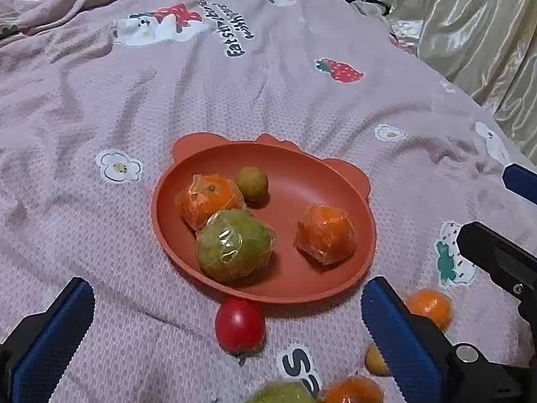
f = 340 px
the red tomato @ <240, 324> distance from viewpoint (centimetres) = 17
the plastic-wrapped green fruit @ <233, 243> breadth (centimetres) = 4
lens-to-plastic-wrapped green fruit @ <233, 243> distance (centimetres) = 19
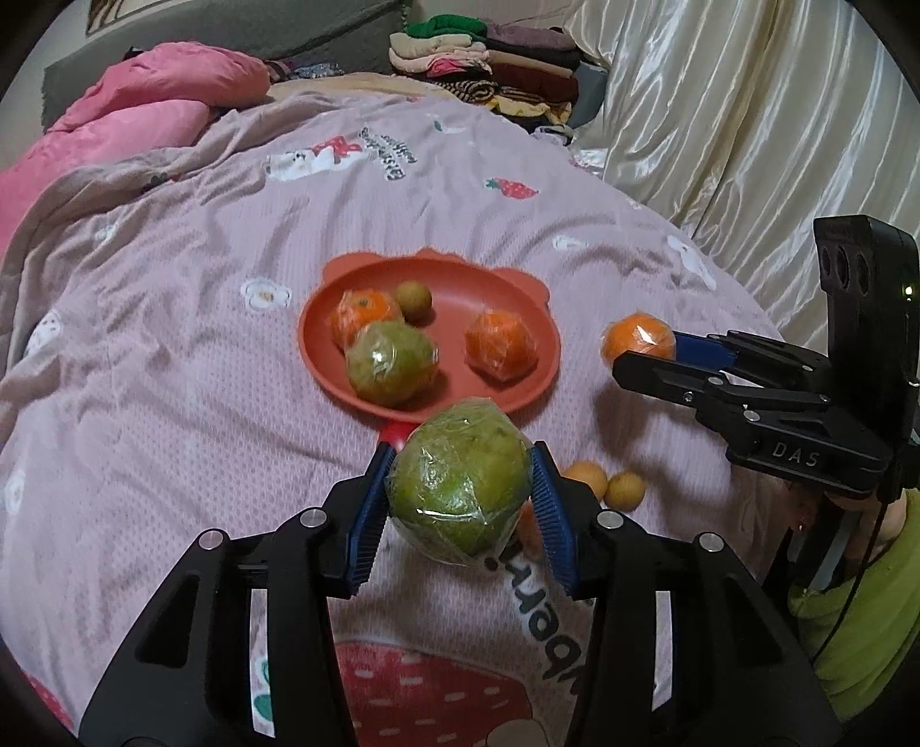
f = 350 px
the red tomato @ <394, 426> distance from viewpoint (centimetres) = 16
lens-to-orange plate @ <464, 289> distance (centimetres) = 25
